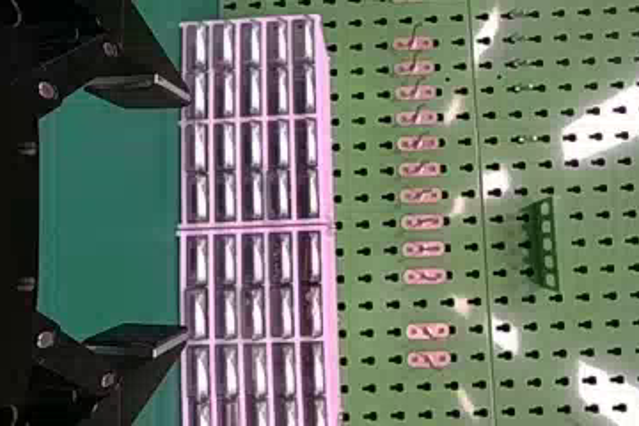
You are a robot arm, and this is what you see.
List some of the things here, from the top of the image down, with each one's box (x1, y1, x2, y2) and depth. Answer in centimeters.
pink drawer organizer: [178, 16, 341, 426]; 56.6 cm
pink pegboard hook: [392, 36, 435, 51]; 74.3 cm
pink pegboard hook: [394, 55, 435, 76]; 73.9 cm
pink pegboard hook: [396, 83, 437, 101]; 73.5 cm
pink pegboard hook: [398, 133, 440, 153]; 72.7 cm
pink pegboard hook: [399, 162, 442, 178]; 72.2 cm
pink pegboard hook: [401, 188, 444, 204]; 71.9 cm
pink pegboard hook: [401, 215, 444, 231]; 71.3 cm
pink pegboard hook: [403, 241, 446, 257]; 70.8 cm
pink pegboard hook: [403, 268, 447, 286]; 70.5 cm
pink pegboard hook: [406, 323, 451, 341]; 69.7 cm
pink pegboard hook: [408, 351, 451, 369]; 69.2 cm

